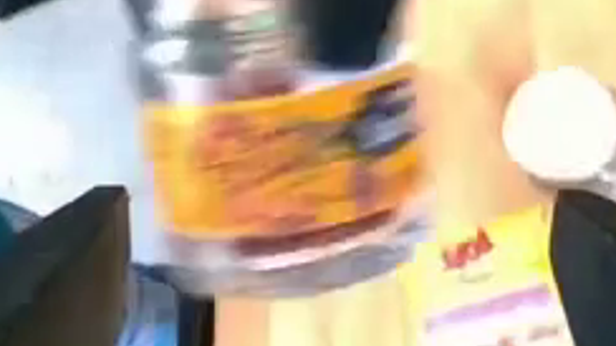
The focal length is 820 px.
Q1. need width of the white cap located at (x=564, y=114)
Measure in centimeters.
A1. Looks like 4.8 cm.

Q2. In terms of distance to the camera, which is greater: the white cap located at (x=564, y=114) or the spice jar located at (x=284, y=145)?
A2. That would be the white cap.

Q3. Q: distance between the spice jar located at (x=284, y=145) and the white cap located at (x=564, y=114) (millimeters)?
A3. It comes to 260 mm.

